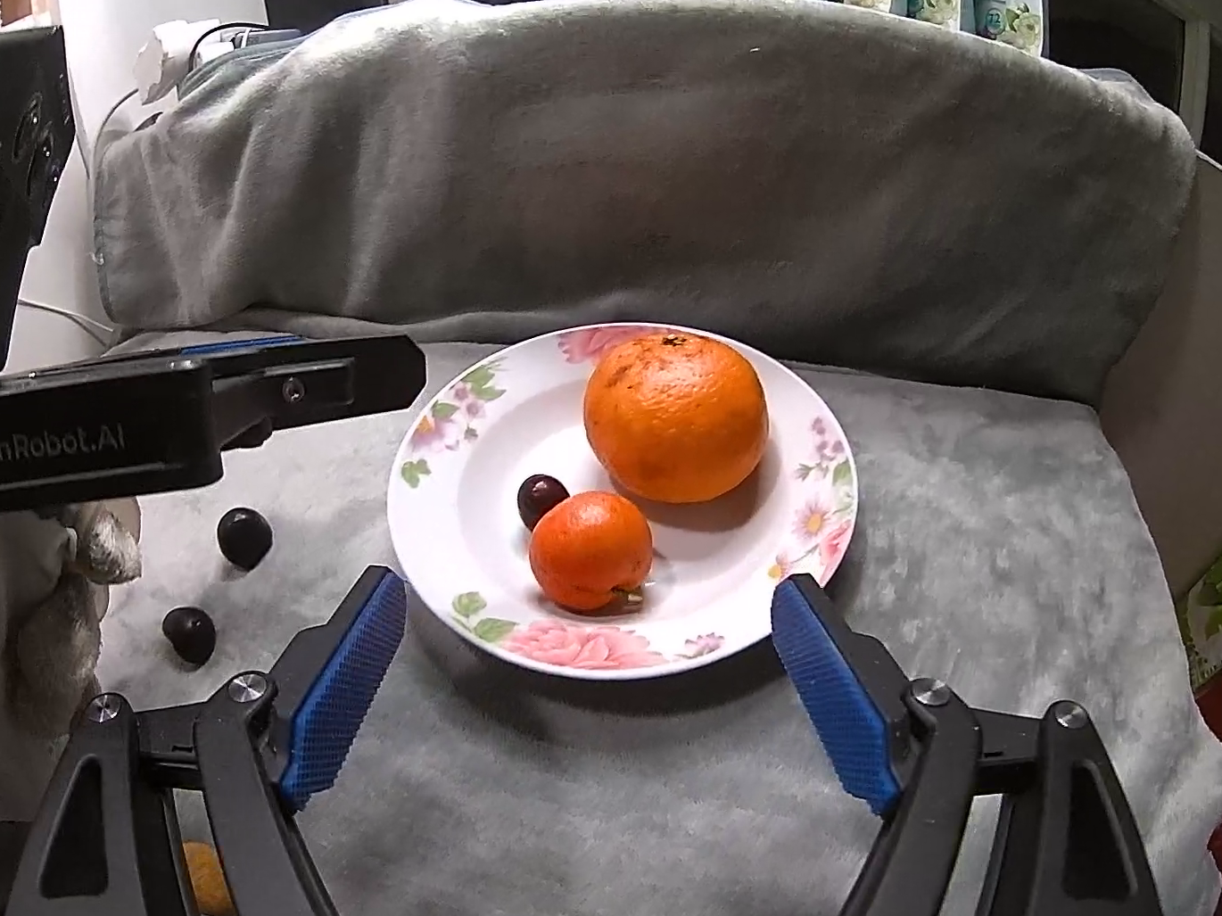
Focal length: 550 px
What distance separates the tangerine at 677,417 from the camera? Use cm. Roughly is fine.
18 centimetres
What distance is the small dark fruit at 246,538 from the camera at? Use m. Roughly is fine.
0.21 metres
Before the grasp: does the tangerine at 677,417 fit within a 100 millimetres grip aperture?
yes
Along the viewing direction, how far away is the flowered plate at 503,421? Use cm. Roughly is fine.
25 centimetres
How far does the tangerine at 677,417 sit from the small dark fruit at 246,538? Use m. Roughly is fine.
0.19 metres
